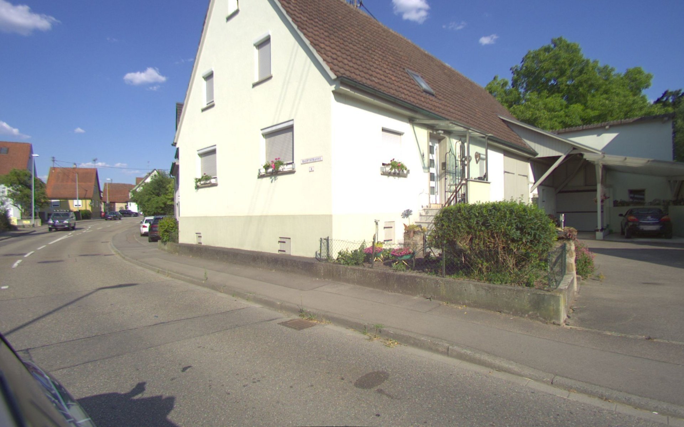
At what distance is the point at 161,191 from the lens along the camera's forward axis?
44516 mm

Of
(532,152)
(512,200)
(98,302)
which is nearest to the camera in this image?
(98,302)

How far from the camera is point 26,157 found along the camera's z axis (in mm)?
51371

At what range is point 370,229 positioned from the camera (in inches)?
349

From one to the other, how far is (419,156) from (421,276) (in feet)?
15.8

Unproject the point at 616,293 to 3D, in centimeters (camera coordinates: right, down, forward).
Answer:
(572, 161, 727)

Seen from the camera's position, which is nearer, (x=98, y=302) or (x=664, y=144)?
(x=98, y=302)

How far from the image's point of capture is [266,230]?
974cm

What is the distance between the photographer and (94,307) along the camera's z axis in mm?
7701

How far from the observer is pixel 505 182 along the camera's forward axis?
748 inches

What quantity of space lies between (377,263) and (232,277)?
195 inches

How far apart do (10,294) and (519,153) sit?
733 inches

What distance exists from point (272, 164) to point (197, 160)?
4.49 metres

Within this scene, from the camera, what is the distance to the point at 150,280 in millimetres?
10825

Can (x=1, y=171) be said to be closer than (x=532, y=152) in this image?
No

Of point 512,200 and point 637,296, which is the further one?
point 512,200

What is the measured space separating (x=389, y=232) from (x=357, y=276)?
102 inches

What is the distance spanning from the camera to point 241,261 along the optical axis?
35.2 feet

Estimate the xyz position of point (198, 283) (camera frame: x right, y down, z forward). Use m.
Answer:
(-3.88, 1.94, 10.01)

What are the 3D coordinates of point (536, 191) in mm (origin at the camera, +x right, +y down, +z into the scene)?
(10132, -1020, 18052)

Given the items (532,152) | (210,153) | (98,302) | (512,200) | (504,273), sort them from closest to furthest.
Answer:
(504,273) → (98,302) → (210,153) → (512,200) → (532,152)

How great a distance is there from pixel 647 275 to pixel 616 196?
13382 millimetres

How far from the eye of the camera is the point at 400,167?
1009cm
